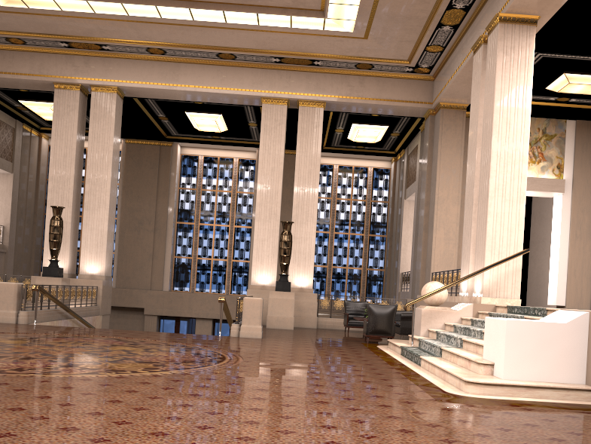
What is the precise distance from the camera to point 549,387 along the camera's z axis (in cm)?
688

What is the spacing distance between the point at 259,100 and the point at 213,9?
12.9ft

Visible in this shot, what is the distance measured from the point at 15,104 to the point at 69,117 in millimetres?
4517

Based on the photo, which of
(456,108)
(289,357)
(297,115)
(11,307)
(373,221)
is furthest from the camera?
(373,221)

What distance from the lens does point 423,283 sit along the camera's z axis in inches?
729

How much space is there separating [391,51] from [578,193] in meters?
6.72

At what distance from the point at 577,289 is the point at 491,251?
308 inches

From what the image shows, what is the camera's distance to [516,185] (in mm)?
12305

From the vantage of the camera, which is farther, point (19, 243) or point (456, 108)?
point (19, 243)

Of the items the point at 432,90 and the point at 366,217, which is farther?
the point at 366,217

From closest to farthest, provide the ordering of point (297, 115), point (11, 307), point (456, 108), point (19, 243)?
1. point (11, 307)
2. point (456, 108)
3. point (297, 115)
4. point (19, 243)

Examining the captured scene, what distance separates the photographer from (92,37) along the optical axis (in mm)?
18113

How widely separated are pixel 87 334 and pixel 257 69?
993 centimetres

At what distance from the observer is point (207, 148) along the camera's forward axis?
26.3 meters

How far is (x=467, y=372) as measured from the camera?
772 cm

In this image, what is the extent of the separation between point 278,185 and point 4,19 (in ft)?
26.4

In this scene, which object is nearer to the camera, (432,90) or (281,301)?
(281,301)

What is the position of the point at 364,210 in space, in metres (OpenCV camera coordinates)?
(2.69, -0.43, 26.15)

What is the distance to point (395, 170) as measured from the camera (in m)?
25.7

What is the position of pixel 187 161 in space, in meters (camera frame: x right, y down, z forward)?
(-4.22, -2.32, 26.33)

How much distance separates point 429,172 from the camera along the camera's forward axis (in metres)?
18.9

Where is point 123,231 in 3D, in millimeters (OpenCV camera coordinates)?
(-6496, 359, 25383)

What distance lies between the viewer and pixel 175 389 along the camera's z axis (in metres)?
6.09
